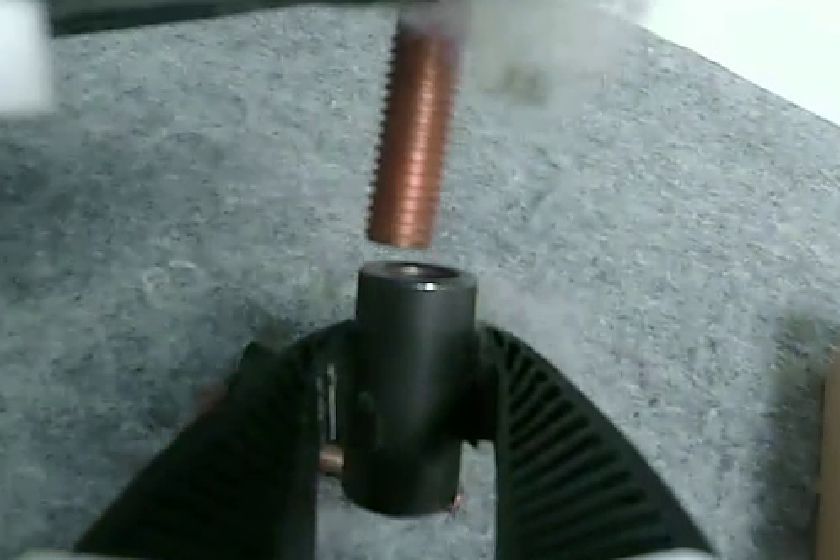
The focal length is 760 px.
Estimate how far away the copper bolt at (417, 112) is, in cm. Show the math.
True span ≈ 2.7 cm
Edge pixels: (398, 247), (429, 33)
Apparent span = √((429 − 398)² + (247 − 33)²) = 216 px
Depth = focal length × true span ÷ apparent span = 760 × 2.7 ÷ 216 = 9.5 cm
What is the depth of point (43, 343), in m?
0.211
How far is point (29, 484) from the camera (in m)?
0.183
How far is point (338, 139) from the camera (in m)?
0.306
